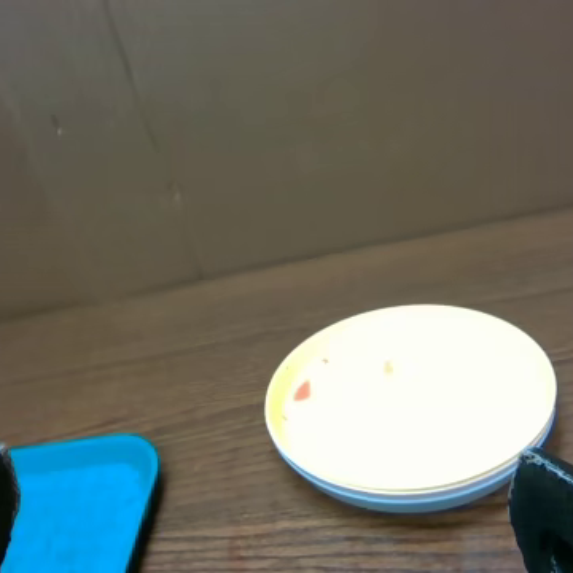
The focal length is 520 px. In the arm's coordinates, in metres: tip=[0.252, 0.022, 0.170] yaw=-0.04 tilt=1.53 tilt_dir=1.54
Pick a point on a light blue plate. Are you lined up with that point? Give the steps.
Light blue plate: pixel (86, 478)
Going straight down, the gripper lands: below the image
Gap right in the image ≈ -0.180 m
Gap up in the image ≈ 0.201 m
Image right, in the arm's axes = (cos(yaw), sin(yaw)) = (cos(-0.04), sin(-0.04)) = (0.999, -0.040)
Image up, in the arm's axes = (-sin(yaw), cos(yaw)) = (0.040, 0.999)
Move = gap right × image right + gap up × image up = -0.180 × (0.999, -0.040) + 0.201 × (0.040, 0.999) = (-0.172, 0.208) m
Goal = tip + move = (0.252, 0.022) + (-0.172, 0.208) = (0.080, 0.230) m
Length of the move = √((-0.172)² + 0.208²) = 0.270 m
Lined up (within 0.02 m)? 0.270 ≥ 0.02, so no
